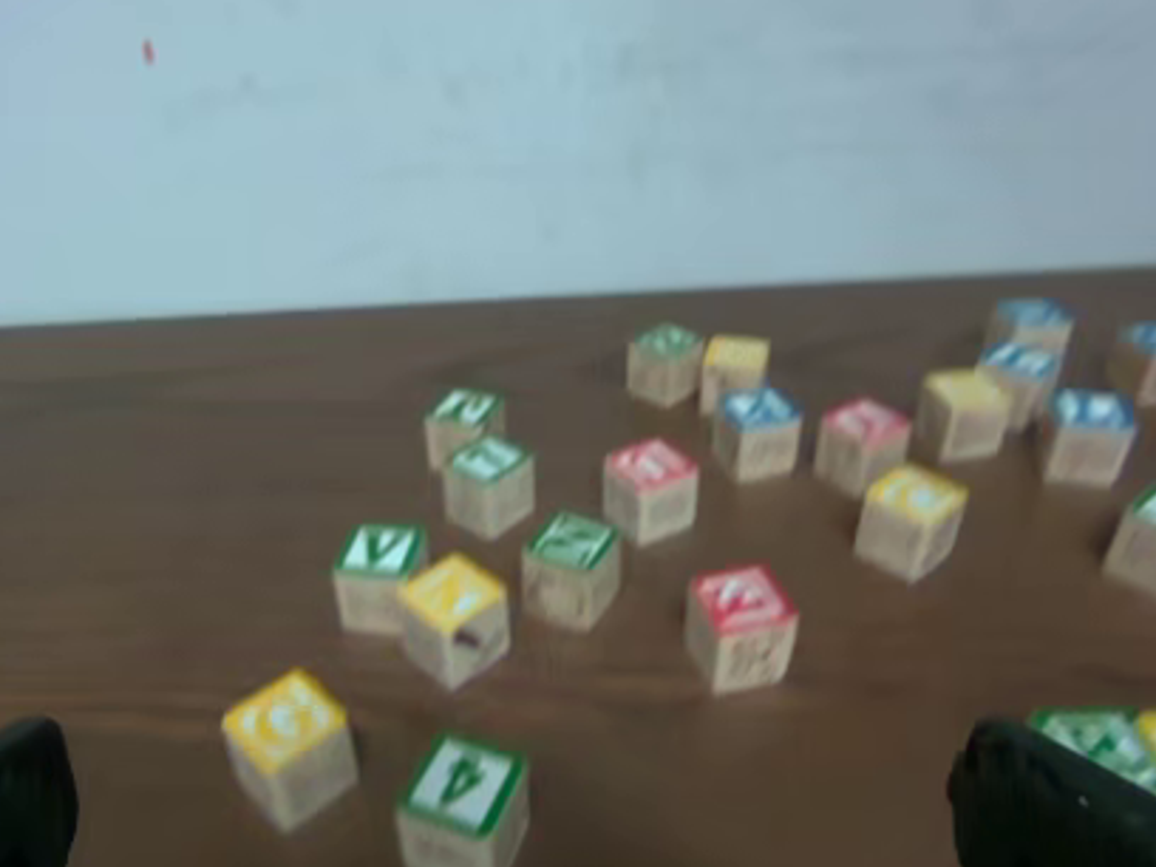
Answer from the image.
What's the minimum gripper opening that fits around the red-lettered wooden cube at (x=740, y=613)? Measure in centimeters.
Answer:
4.2 centimeters
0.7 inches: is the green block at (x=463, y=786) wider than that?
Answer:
yep
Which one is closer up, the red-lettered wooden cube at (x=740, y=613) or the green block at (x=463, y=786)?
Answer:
the green block
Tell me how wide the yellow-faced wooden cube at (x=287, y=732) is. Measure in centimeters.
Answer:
3.8 centimeters
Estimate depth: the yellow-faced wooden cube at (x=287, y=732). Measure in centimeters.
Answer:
28.8 centimeters
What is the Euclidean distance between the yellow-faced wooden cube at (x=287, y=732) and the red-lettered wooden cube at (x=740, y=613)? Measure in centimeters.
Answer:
15.7 centimeters
